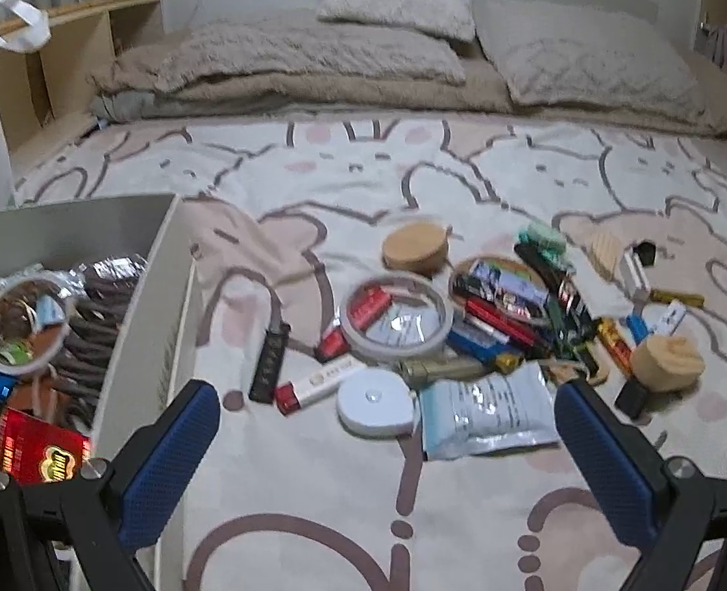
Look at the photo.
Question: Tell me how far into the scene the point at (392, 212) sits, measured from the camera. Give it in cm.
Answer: roughly 46.7 cm

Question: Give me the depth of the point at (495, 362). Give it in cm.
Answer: roughly 28.0 cm

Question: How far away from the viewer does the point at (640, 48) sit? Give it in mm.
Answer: roughly 744 mm

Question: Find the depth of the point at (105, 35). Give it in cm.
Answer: roughly 65.8 cm

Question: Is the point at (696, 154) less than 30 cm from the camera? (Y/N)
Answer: N

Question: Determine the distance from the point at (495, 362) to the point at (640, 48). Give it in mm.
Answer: roughly 1090 mm

